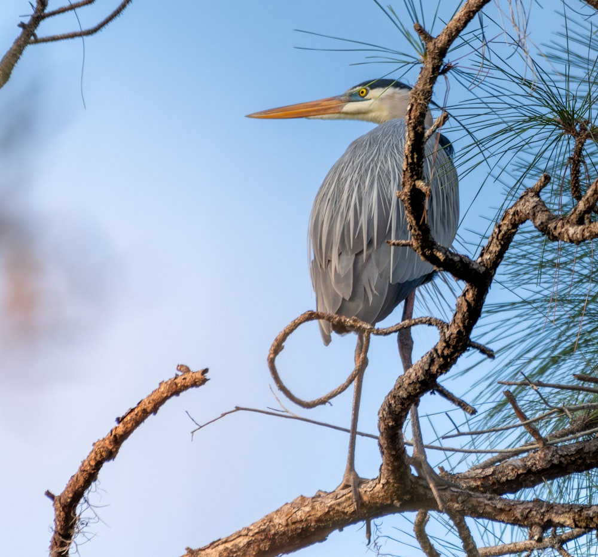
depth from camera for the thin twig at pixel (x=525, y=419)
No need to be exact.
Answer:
1.7 metres.
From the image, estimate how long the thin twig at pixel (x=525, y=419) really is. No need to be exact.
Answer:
0.1 metres.
